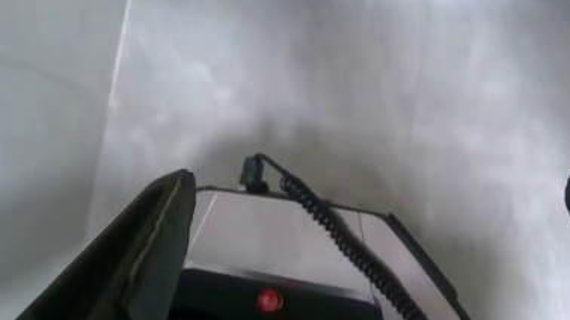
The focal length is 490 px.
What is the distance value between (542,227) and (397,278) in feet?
1.04

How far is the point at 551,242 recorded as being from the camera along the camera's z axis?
0.68 meters

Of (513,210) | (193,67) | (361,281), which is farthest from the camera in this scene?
(193,67)

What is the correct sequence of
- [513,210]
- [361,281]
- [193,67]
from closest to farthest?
[361,281] → [513,210] → [193,67]

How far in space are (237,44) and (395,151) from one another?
0.34 meters

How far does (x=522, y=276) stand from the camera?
0.68m

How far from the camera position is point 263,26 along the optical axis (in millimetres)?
886

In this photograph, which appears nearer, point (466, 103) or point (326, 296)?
point (326, 296)

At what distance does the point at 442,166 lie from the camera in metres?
0.75

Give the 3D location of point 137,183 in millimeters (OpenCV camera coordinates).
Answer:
(-264, 45, 930)

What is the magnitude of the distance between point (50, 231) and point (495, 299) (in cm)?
73.9

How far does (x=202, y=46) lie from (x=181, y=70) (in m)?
0.06

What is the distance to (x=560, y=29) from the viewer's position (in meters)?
0.71

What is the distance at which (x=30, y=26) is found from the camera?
2.577 feet

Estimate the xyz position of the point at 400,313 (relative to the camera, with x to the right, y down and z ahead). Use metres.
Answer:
(0.121, 0.162, 0.496)

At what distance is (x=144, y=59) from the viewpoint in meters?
0.96

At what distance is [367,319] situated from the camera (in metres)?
0.52

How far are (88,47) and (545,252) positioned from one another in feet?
2.67

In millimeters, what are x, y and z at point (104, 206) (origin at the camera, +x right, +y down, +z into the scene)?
(-331, 88, 955)

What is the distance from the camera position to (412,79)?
2.585 ft

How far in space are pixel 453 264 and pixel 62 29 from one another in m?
0.72

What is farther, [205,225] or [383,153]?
[383,153]

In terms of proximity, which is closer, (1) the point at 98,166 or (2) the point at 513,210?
(2) the point at 513,210
